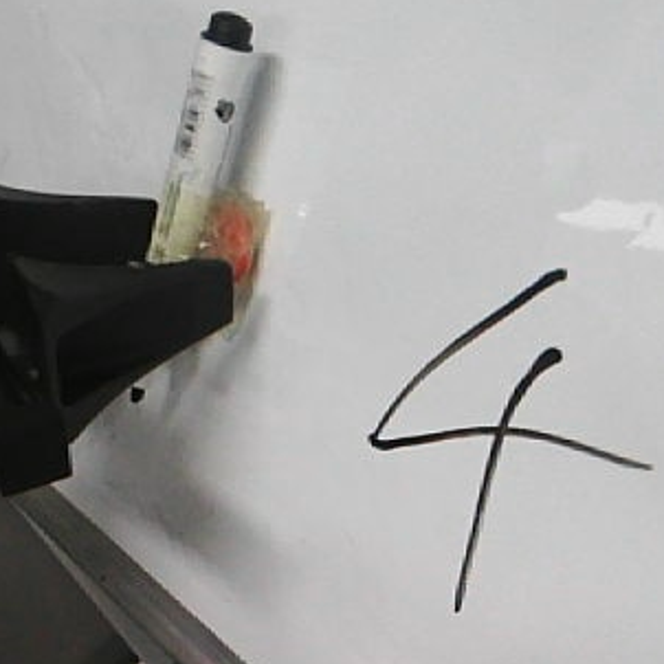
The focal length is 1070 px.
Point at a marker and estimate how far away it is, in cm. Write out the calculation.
Location: (218, 91)
Edges: (178, 133), (229, 146)
Apparent size = √((229 − 178)² + (146 − 133)²) = 53 px
Real size ≈ 1.6 cm
Distance = focal length × real size / apparent size = 1070 × 1.6 / 53 = 32.3 cm
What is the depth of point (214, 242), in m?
0.35
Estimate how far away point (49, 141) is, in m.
0.43
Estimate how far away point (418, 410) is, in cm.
29.5
